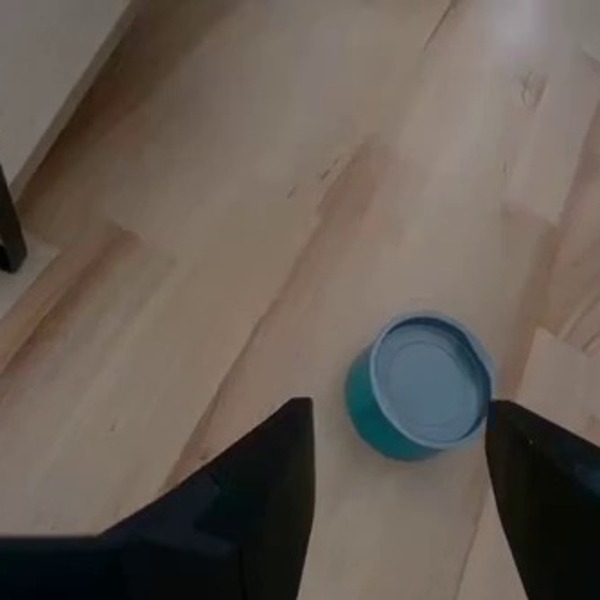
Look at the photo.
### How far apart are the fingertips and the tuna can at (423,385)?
16.5 centimeters

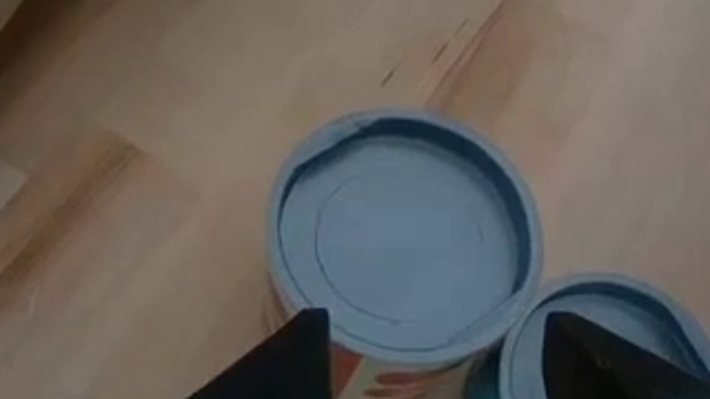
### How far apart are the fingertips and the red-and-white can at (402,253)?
6.4 centimeters

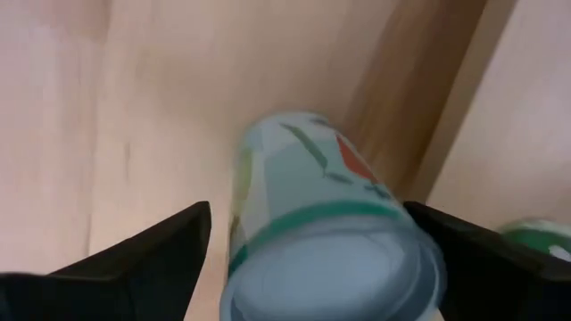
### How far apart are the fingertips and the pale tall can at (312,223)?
3.3 centimeters

